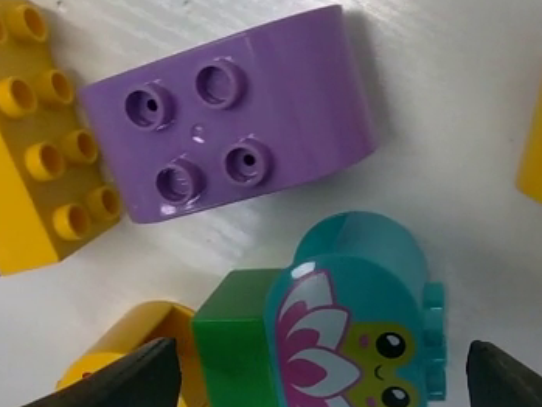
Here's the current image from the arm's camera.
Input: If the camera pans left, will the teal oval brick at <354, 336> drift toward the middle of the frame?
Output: no
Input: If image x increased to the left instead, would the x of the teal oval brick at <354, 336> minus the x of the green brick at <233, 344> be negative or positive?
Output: negative
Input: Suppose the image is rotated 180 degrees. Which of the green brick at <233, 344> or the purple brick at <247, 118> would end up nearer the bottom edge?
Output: the purple brick
